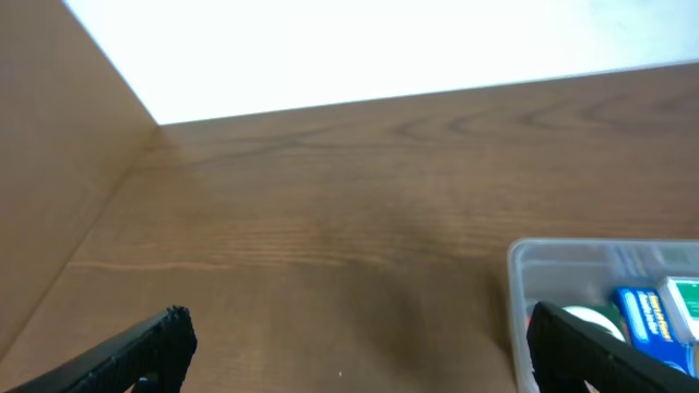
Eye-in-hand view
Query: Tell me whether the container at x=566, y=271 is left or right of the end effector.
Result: right
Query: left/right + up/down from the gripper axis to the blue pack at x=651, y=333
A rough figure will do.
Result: right by 0.26 m, down by 0.17 m
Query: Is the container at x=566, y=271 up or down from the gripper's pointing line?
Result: down
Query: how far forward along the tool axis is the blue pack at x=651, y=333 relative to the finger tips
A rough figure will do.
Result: ~0.16 m
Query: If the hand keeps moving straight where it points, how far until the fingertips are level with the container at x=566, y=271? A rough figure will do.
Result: ~0.20 m
